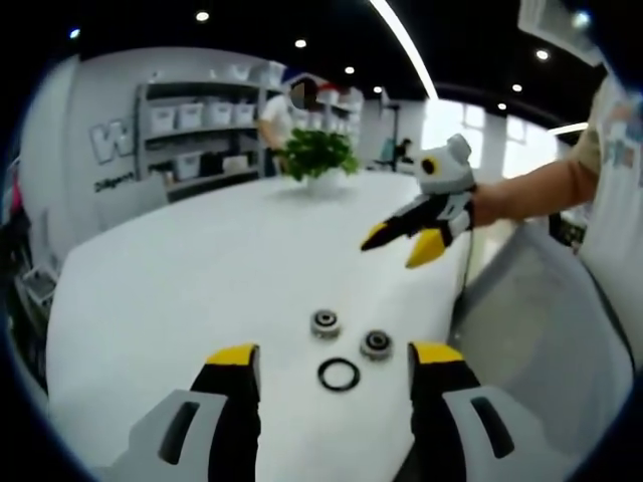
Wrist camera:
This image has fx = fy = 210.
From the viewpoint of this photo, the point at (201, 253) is 0.448 metres away.
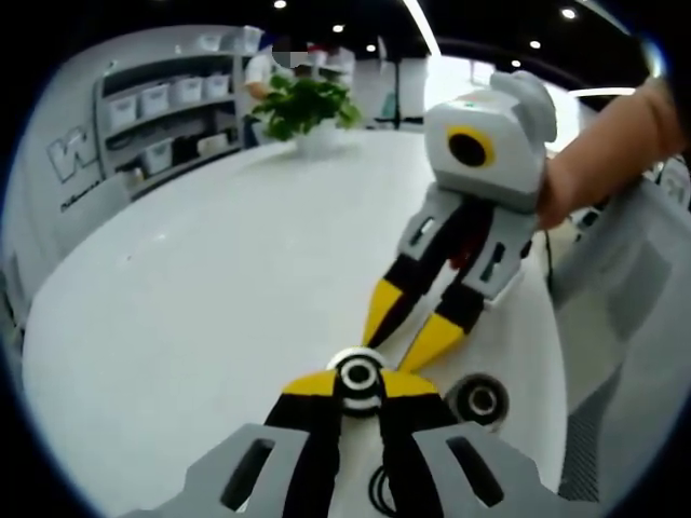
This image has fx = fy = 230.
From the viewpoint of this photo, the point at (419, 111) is 3.841 metres away.
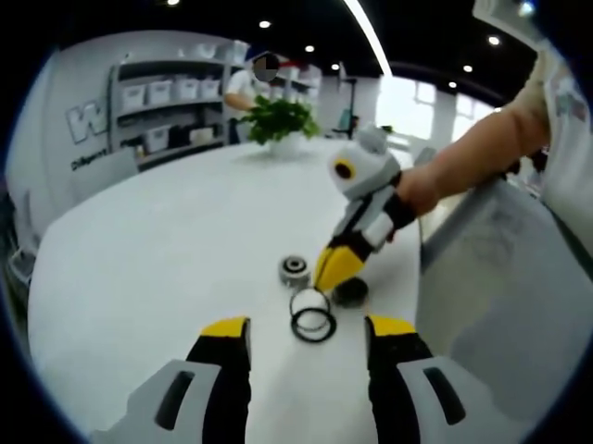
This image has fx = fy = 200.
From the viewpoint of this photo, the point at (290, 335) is 0.181 metres away.
